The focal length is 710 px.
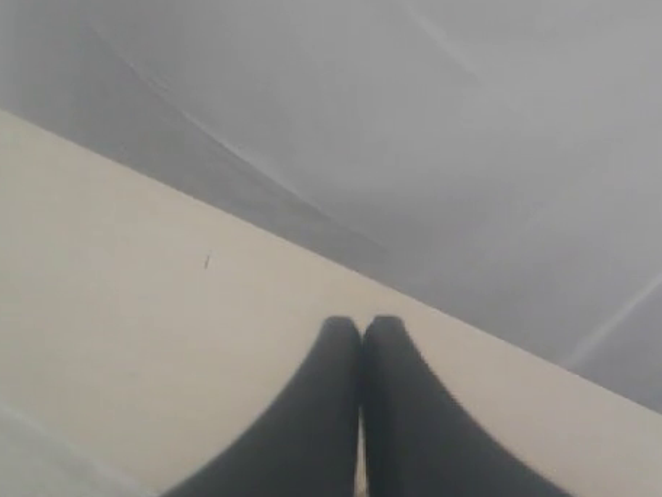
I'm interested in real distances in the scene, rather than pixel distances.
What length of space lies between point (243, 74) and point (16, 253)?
39.7cm

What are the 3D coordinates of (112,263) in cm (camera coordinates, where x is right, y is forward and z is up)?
(-16.1, 54.1, -1.0)

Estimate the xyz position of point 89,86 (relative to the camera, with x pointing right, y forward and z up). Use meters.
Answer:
(-0.267, 0.800, 0.180)

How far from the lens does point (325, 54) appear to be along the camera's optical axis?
81.6cm

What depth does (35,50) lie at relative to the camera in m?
0.764

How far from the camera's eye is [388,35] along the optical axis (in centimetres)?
81.2

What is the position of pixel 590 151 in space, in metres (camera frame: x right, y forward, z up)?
(0.357, 0.964, 0.133)

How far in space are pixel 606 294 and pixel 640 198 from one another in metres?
0.193

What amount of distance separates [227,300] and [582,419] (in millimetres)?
478

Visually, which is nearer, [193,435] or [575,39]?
[193,435]

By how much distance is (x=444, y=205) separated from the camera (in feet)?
3.254

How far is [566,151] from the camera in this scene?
958 mm

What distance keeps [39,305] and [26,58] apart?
403 millimetres

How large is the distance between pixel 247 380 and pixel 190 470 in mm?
97

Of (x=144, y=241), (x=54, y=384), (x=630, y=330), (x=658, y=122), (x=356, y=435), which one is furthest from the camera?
(x=630, y=330)

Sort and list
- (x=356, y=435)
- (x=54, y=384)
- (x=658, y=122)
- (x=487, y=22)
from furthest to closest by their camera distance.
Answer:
(x=658, y=122)
(x=487, y=22)
(x=54, y=384)
(x=356, y=435)

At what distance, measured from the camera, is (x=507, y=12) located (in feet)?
2.669

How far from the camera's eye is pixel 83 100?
81.1 cm

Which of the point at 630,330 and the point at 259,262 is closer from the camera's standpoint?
the point at 259,262

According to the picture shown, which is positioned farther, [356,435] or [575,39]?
[575,39]

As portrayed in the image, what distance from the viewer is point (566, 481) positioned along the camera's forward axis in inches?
28.28

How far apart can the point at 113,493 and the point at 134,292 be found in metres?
0.236

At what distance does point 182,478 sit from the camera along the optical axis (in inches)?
17.66
